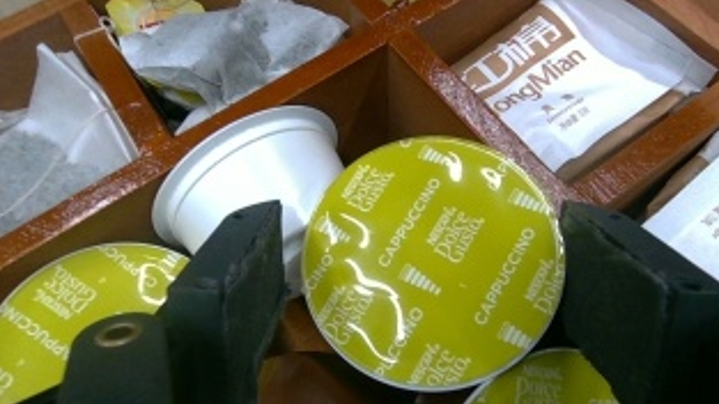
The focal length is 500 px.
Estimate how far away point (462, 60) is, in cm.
14.5
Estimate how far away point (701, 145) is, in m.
0.122
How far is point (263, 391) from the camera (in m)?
0.101
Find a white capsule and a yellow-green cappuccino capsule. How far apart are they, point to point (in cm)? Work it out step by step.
White capsule: at (246, 171), depth: about 11.0 cm
Yellow-green cappuccino capsule: at (430, 260), depth: about 10.0 cm
Difference in the image plane: about 4.4 cm
Depth difference = 11.0 - 10.0 = 1.0 cm
Distance = sqrt(difference in the image plane^2 + depth difference^2) = sqrt(4.4^2 + 1.0^2) = 4.5 cm
